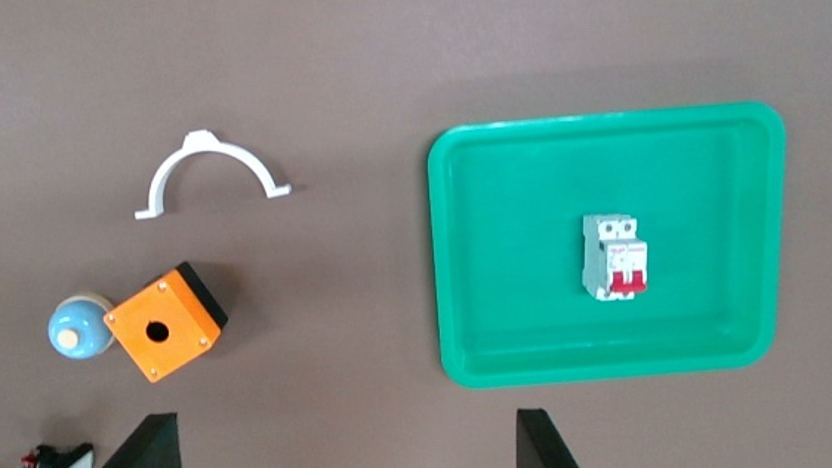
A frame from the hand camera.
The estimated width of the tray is thirteen inches.
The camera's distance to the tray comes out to twenty-two inches.
